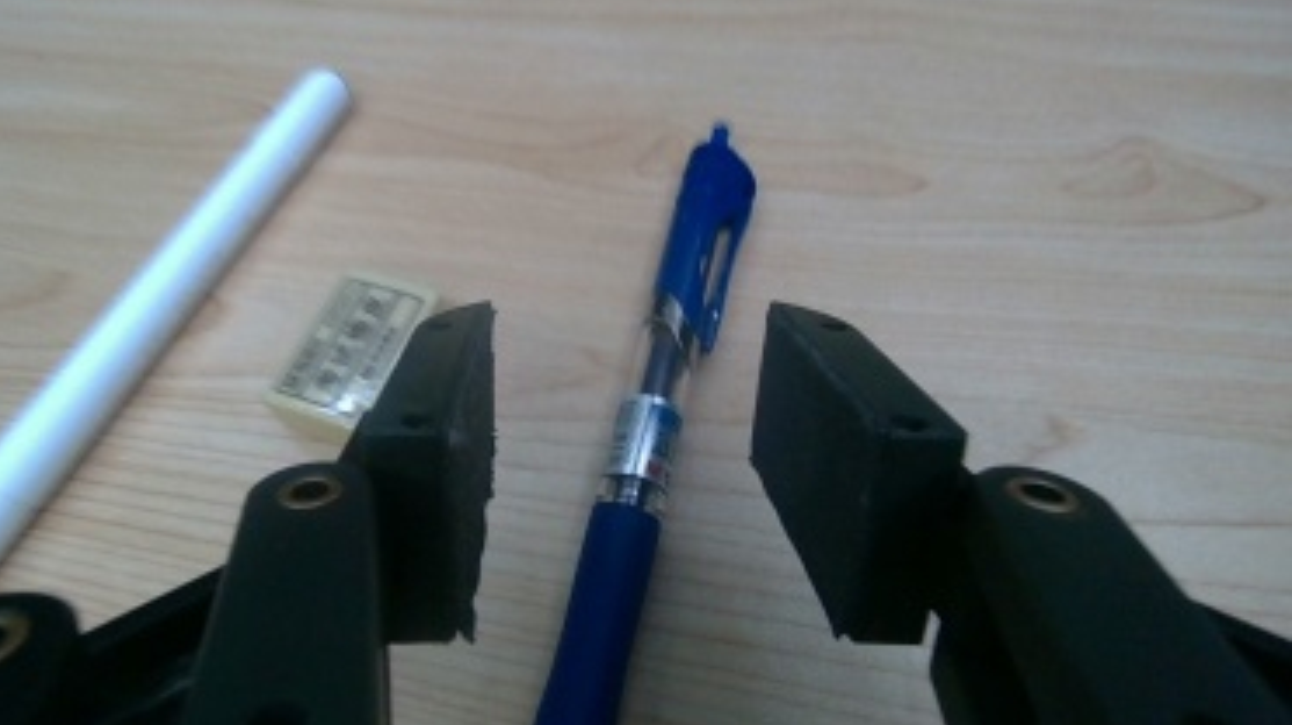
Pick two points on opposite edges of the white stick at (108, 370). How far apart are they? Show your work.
True size ≈ 1.3 cm
Endpoints: (77, 344), (131, 389)
Apparent size = √((131 − 77)² + (389 − 344)²) = 70 px
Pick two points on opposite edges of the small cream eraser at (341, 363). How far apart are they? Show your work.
True size ≈ 3.0 cm
Endpoints: (308, 416), (393, 284)
Apparent size = √((393 − 308)² + (416 − 284)²) = 157 px
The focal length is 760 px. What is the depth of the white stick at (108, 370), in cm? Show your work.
Distance = focal length × true size ÷ apparent size = 760 × 1.3 ÷ 70 = 14.1 cm
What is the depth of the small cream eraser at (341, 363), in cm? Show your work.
Distance = focal length × true size ÷ apparent size = 760 × 3.0 ÷ 157 = 14.5 cm
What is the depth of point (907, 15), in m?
0.201
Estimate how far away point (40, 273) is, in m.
0.176
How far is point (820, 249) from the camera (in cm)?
16.1
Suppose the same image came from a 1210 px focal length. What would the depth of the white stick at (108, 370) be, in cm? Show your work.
Distance = focal length × true size ÷ apparent size = 1210 × 1.3 ÷ 70 = 22.5 cm
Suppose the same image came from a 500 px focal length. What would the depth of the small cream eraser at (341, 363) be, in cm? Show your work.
Distance = focal length × true size ÷ apparent size = 500 × 3.0 ÷ 157 = 9.6 cm
